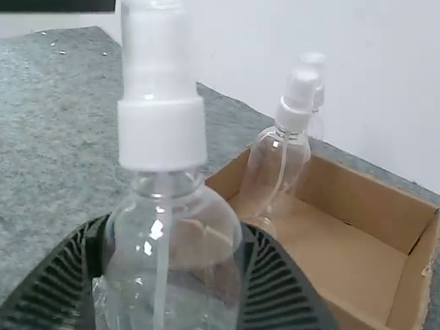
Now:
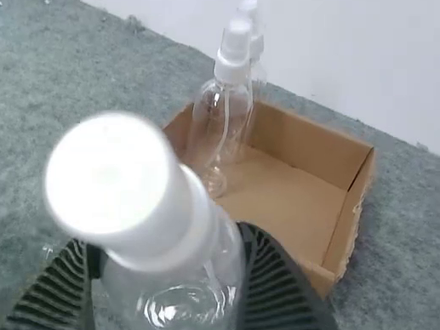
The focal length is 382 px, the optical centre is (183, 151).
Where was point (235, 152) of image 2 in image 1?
[286, 204]
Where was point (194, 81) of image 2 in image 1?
[243, 132]
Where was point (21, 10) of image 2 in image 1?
[81, 60]
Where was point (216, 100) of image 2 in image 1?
[275, 147]
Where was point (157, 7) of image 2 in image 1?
[208, 62]
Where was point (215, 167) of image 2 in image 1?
[266, 218]
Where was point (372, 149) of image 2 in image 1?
[437, 210]
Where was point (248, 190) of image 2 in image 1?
[298, 244]
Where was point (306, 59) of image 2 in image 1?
[358, 117]
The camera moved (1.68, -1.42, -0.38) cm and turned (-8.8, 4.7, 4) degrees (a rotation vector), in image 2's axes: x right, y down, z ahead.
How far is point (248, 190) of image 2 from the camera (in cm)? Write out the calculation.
Match in image 1: (298, 244)
Lens distortion: small
With the camera's turn undone = (298, 244) rotated by (8.8, -4.7, -4) degrees = (266, 176)
Shift in x = 266 - 248 = 18 px
Pixels from centre = 266 - 183 = 83 px
Depth = (focal length * move right - pixels from centre * move ahead) / shift = (382 * 1.68 - 83 * (-0.38)) / 18 = (641.76 - (-31.54)) / 18 = 673.3 / 18 = 37.4 cm
